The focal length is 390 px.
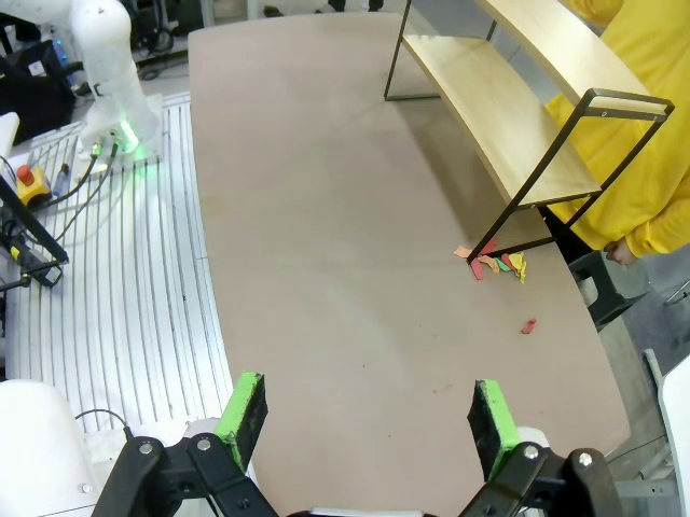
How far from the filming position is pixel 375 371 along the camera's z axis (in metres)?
0.506

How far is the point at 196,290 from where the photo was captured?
0.726m

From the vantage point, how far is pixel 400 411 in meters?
0.481

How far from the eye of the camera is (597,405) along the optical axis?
456 millimetres

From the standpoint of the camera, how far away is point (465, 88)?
20.28 inches

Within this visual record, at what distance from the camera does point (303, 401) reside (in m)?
0.494

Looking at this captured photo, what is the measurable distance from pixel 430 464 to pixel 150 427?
47.5 centimetres

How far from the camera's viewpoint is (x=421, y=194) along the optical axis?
630 mm

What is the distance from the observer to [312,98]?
74.6 centimetres

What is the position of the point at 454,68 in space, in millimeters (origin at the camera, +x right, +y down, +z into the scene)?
(183, -313, 540)

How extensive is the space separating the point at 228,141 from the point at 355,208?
291 millimetres

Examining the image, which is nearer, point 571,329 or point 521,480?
point 521,480

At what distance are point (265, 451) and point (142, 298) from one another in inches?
16.65

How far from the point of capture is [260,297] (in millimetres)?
563

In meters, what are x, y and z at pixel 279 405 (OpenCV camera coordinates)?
(-0.074, 0.178, 0.492)

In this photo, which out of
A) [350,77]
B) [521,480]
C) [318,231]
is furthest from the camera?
[350,77]

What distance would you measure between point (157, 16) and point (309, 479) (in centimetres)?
226.8

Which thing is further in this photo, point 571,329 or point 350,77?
point 350,77

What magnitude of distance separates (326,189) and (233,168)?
178 millimetres

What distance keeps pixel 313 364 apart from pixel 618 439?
18.27 inches

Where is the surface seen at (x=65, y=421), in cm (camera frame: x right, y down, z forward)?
(-25.4, 14.3, 28.8)

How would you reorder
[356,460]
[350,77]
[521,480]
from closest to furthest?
[521,480] < [356,460] < [350,77]
